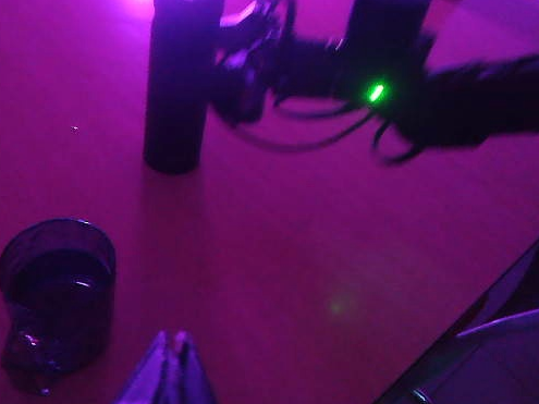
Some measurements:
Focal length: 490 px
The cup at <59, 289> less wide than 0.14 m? Yep.
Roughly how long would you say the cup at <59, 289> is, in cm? 11.8 cm end to end.
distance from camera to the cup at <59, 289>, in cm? 40.4 cm, roughly.
